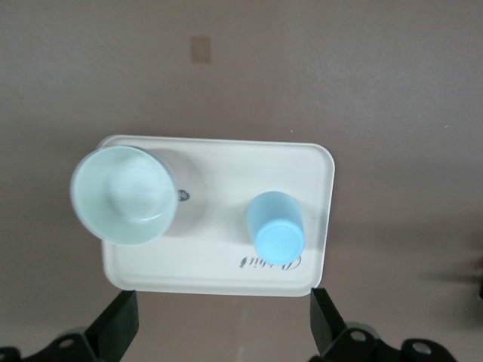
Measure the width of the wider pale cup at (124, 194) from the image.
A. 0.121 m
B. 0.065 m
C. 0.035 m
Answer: A
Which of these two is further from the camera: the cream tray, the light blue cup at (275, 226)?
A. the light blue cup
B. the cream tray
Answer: B
